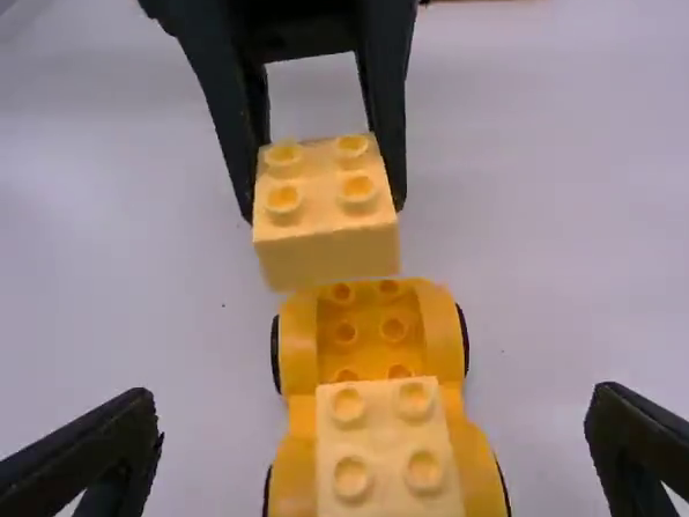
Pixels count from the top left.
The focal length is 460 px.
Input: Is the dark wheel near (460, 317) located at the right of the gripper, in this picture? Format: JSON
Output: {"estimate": true}
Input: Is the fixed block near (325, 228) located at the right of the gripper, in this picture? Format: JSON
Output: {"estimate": false}
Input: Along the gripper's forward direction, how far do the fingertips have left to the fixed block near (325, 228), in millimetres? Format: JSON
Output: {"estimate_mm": 20}
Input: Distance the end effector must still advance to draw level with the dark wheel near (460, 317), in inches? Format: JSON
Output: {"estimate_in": 2.1}
